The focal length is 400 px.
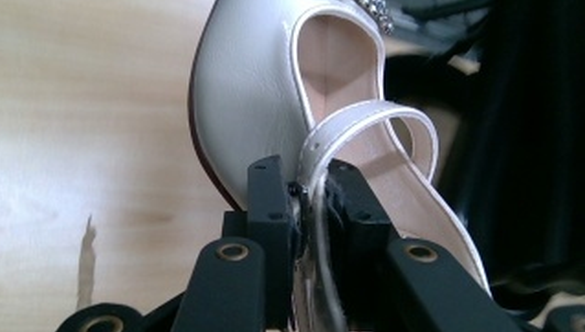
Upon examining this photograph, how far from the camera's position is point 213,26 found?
0.495 ft

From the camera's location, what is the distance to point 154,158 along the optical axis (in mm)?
274

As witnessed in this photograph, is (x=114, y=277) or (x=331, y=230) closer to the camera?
(x=331, y=230)

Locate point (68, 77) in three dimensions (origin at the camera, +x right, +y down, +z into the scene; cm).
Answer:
(-15.2, -6.0, 26.0)

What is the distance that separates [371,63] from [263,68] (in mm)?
56

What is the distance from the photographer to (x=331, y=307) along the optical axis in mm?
84

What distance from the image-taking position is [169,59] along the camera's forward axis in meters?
0.30

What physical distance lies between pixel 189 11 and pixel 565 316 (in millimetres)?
323

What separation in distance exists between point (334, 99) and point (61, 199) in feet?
0.59

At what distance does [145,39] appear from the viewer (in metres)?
0.30

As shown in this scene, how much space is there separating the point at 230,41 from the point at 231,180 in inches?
2.01

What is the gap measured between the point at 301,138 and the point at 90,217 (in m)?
0.18

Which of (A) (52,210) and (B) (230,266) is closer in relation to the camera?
(B) (230,266)

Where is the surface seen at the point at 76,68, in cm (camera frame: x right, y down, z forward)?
(-14.8, -6.7, 26.4)

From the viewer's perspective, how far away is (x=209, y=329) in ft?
0.18

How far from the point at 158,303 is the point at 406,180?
0.18 meters

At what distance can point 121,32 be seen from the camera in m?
0.29

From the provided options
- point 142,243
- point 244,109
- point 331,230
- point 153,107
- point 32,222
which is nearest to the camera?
point 331,230

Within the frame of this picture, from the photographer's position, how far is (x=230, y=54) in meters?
0.15

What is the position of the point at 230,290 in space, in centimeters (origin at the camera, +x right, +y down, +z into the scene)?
(-1.0, 2.0, 6.2)

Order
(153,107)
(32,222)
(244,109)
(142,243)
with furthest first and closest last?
(153,107), (142,243), (32,222), (244,109)

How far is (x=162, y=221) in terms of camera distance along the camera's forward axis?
26.4cm

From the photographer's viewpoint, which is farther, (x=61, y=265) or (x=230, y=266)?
(x=61, y=265)
